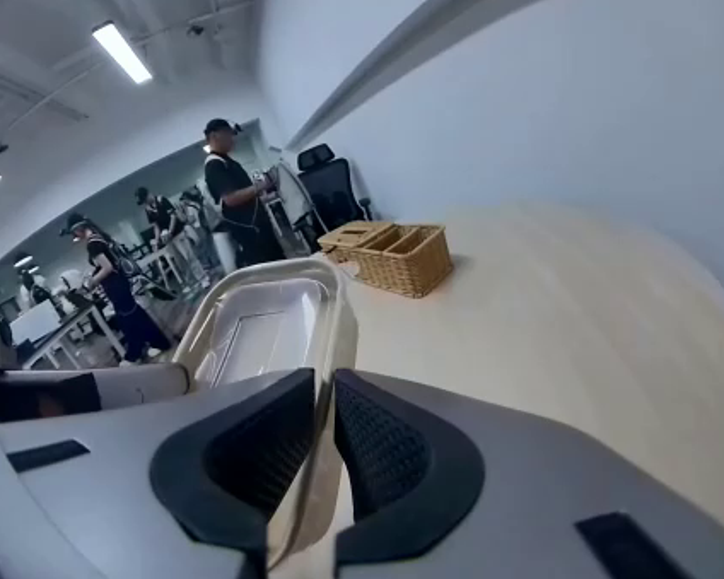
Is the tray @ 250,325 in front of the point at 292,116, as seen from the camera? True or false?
true

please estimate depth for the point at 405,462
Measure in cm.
7.3 centimeters

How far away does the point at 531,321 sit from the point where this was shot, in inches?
12.9 inches

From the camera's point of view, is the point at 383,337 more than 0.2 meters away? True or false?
true

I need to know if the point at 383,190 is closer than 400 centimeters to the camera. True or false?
true

